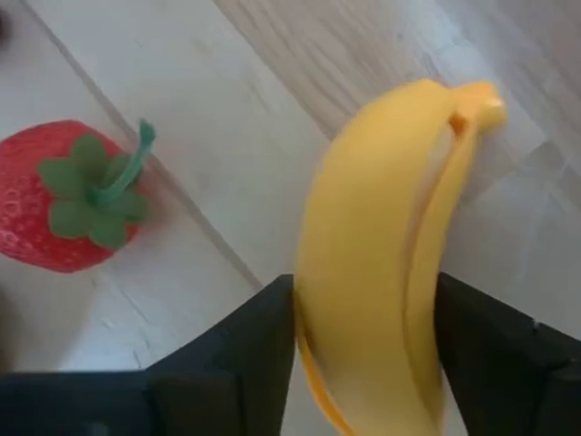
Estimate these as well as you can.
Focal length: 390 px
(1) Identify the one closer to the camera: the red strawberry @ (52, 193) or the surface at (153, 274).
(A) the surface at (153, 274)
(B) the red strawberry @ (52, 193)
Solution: B
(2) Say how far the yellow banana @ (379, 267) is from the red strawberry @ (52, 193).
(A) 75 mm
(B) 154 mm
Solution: A
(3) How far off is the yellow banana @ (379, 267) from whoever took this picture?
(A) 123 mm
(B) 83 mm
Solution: B
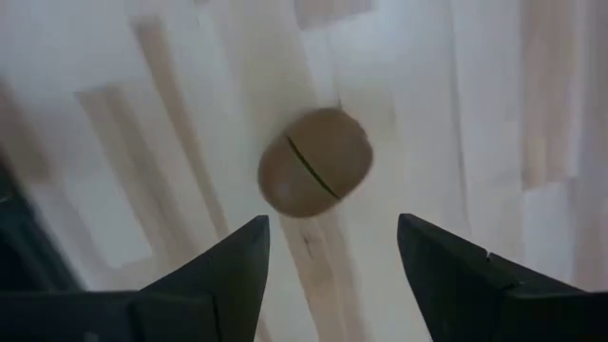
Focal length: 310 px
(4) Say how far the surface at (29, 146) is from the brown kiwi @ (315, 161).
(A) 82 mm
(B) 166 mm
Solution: B
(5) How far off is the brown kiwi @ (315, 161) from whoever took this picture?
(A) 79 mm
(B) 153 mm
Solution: B
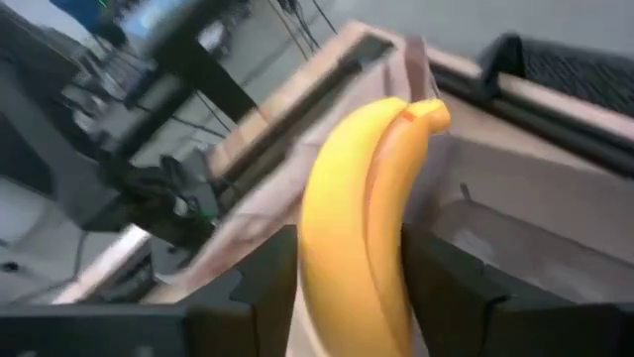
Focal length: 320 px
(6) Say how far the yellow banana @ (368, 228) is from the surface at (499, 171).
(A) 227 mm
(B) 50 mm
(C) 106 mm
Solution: A
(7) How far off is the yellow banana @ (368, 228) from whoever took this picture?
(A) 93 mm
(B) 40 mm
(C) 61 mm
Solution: A
